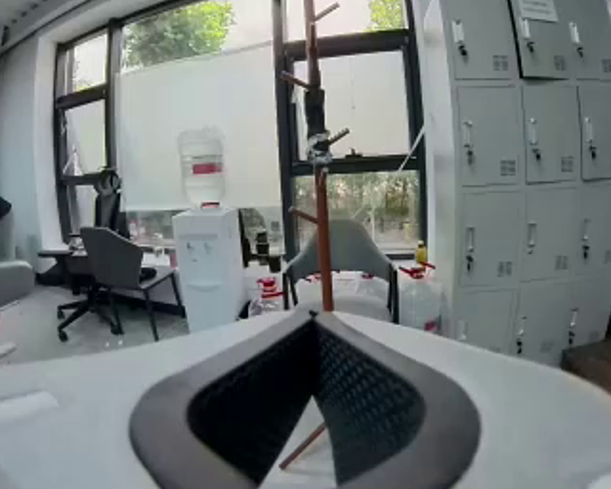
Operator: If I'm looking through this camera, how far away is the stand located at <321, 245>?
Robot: ~33.8 inches
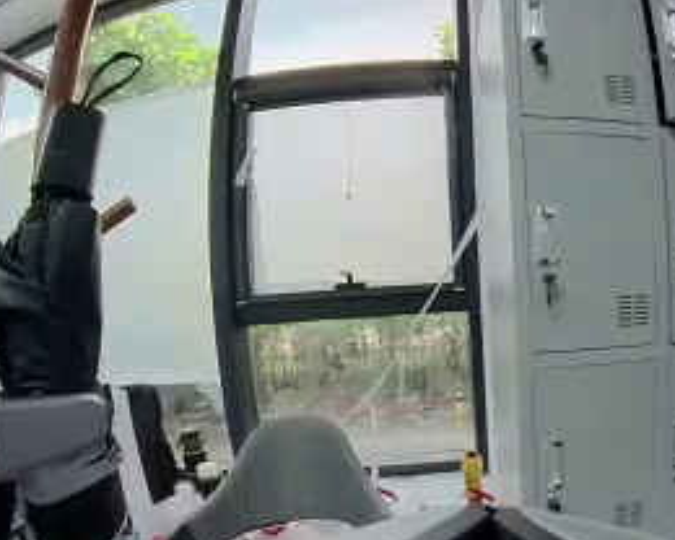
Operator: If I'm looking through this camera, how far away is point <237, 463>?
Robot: ~38.5 inches
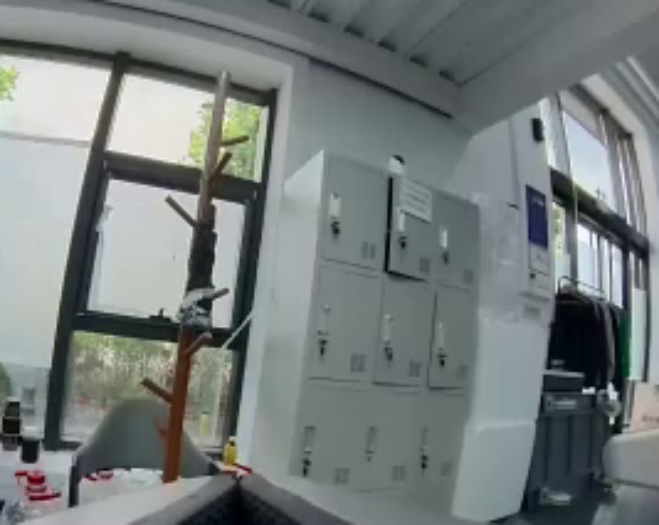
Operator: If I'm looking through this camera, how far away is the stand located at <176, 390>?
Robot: ~28.0 inches
